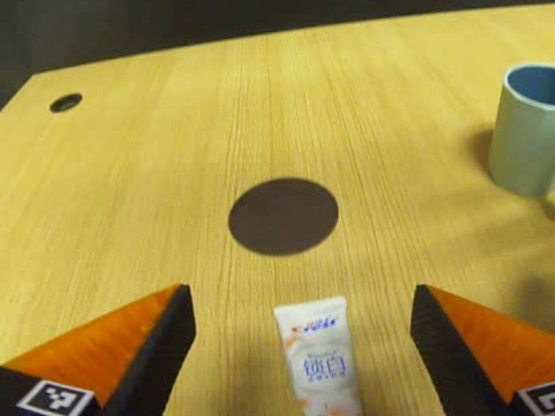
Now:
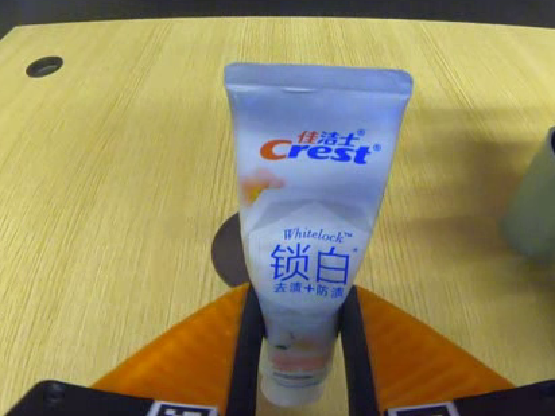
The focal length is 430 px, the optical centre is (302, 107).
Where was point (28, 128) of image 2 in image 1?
[53, 149]
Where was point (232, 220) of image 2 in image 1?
[235, 194]
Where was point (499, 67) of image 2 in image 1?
[479, 47]
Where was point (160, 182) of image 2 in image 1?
[171, 174]
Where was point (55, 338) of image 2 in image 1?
[75, 309]
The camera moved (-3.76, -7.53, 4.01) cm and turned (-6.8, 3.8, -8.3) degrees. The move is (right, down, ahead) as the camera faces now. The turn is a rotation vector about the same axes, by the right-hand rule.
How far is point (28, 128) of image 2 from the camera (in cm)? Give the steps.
Same point in image 1: (53, 149)
Lens distortion: too large to triangulate
Depth ≈ 44.4 cm
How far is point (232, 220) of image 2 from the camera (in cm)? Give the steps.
Same point in image 1: (235, 194)
Lens distortion: too large to triangulate
Depth ≈ 35.3 cm
